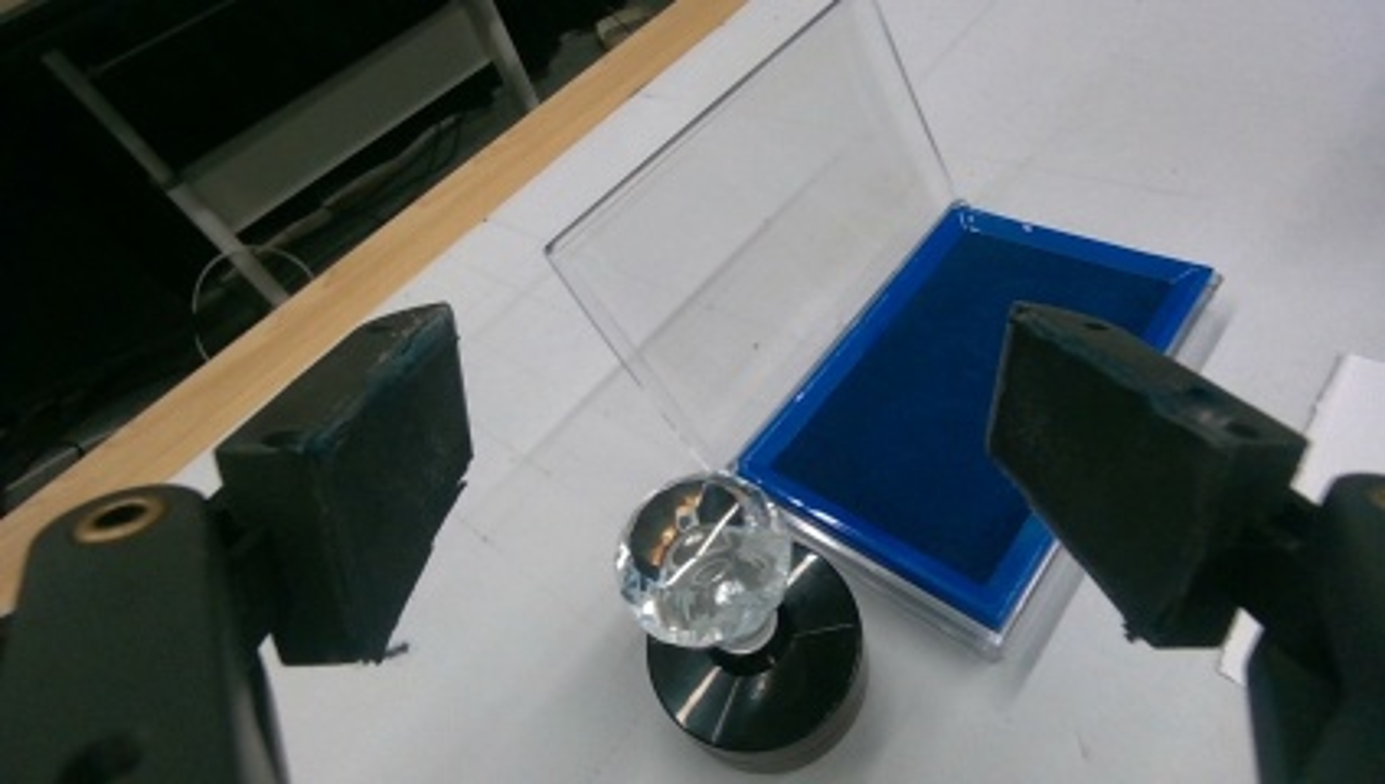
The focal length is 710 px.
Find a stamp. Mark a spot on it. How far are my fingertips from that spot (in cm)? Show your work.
Where the fingertips would meet: at (724, 362), depth ≈ 10.8 cm
Stamp: at (716, 563), depth ≈ 13.0 cm
Ahead = object depth - fingertip depth = 13.0 - 10.8 = 2.2 cm
Right of the fingertips ≈ 0.0 cm
Down from the fingertips ≈ 3.6 cm
Straight-line distance = √(ahead² + right² + down²) = √(2.2² + 0.0² + 3.6²) = 4.2 cm
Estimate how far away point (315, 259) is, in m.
1.77
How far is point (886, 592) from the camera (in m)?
0.19
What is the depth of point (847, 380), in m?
0.22
